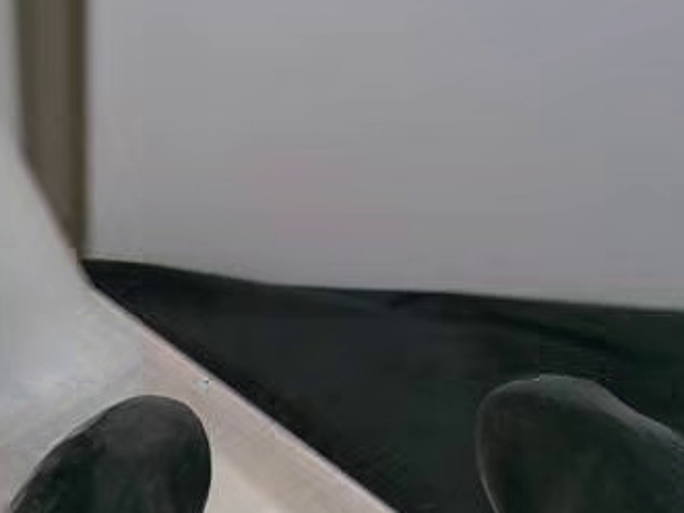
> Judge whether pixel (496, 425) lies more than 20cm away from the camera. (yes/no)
No
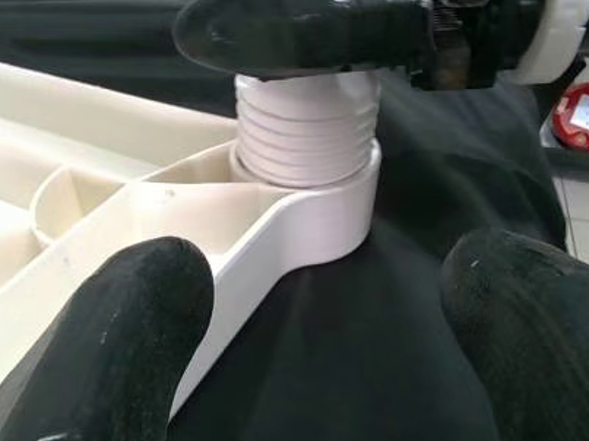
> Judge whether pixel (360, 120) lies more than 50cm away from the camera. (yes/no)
No
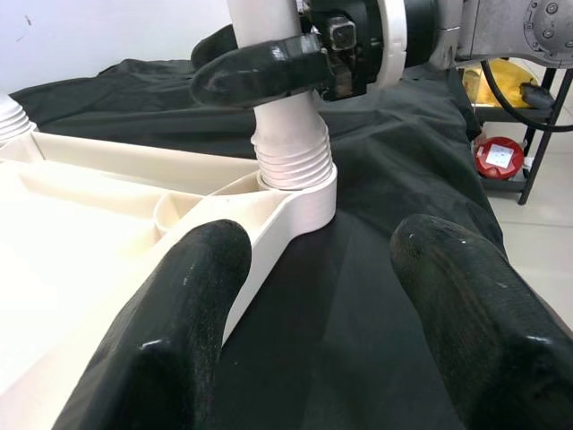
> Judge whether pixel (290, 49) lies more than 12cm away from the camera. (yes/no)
Yes
